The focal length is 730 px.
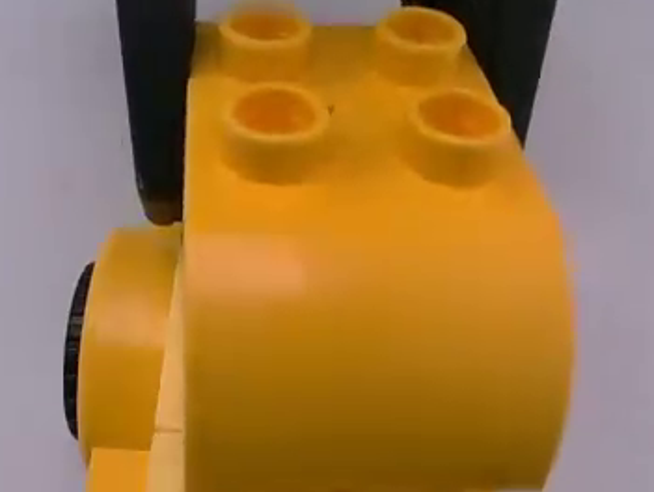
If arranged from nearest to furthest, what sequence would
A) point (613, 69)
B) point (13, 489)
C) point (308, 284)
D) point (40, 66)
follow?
point (308, 284), point (13, 489), point (40, 66), point (613, 69)

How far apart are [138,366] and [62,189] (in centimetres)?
7.0

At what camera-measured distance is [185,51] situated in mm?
79

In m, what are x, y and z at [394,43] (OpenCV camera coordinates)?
(0.007, -0.021, 0.079)

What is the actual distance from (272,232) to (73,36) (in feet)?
0.442

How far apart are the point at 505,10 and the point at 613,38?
0.420 feet

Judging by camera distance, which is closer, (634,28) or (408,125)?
(408,125)

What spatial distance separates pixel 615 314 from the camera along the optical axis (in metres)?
0.140

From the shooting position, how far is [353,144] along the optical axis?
0.071m

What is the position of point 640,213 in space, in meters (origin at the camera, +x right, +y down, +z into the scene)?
(0.065, -0.007, 0.158)

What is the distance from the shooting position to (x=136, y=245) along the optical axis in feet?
0.309

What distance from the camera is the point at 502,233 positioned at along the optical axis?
63mm

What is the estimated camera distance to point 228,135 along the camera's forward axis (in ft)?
0.216

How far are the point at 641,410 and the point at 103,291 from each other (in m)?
0.093

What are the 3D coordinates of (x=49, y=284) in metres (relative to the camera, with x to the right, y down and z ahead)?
(-0.050, 0.007, 0.128)

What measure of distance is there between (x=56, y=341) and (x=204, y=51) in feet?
0.207

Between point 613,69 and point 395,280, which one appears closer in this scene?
point 395,280

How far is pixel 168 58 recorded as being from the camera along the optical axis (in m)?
0.080

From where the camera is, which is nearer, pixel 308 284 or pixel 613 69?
pixel 308 284

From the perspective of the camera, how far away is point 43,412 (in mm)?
113

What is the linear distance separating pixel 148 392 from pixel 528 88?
5.7 centimetres

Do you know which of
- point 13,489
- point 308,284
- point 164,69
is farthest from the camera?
point 13,489

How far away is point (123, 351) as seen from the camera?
3.34 inches
